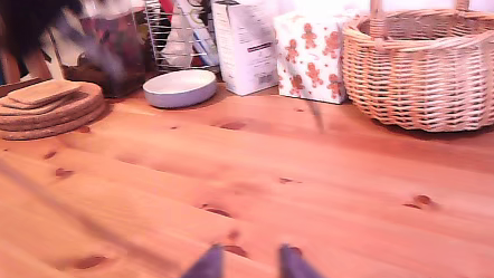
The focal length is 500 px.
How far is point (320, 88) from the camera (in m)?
0.767
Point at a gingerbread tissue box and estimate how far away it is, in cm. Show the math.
Position in the image: (307, 39)
Opposite edges: (304, 97), (316, 15)
Span in pixels = sqrt((316 - 304)^2 + (97 - 15)^2) = 83 px
Actual span ≈ 12.7 cm
Depth = focal length * actual span / span in pixels = 500 * 12.7 / 83 = 76.5 cm
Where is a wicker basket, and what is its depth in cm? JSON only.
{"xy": [431, 70], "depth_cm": 57.5}
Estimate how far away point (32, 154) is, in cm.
73.3
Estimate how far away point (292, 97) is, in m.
0.813
